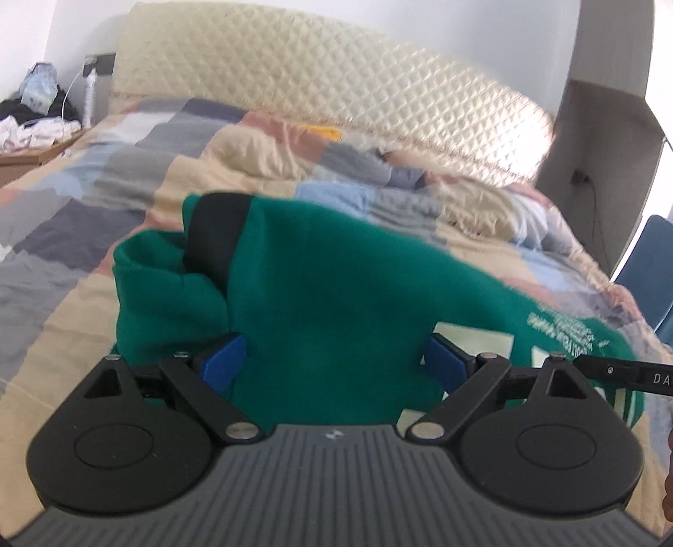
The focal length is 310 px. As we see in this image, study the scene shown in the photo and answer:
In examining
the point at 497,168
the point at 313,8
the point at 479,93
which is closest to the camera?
the point at 313,8

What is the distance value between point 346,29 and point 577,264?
1030 millimetres

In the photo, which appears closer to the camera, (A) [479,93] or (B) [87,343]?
(B) [87,343]

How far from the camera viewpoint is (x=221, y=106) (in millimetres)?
673

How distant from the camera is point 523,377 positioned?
0.279 feet

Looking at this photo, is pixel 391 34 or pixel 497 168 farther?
pixel 497 168

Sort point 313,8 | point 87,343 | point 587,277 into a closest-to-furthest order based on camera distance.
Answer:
point 87,343, point 587,277, point 313,8

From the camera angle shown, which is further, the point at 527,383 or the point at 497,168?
the point at 497,168

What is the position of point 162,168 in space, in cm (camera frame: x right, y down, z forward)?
(-31.1, -17.0, 48.2)

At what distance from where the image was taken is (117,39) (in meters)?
0.66

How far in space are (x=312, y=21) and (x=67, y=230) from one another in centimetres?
89.2

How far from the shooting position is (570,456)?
42 mm

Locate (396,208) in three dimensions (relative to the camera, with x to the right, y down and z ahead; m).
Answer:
(0.126, -0.119, 0.658)

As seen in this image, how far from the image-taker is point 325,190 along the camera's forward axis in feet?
2.00

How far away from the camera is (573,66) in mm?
944

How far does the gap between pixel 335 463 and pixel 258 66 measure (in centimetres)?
102.6

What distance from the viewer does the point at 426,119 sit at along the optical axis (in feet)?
3.25

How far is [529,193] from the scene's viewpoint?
3.056ft

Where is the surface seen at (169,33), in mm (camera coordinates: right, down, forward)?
(-532, -729, 689)

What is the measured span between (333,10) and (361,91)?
0.34 meters

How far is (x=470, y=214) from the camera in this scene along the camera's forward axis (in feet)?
2.35

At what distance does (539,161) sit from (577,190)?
16.25 inches

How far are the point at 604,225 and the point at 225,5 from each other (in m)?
1.86
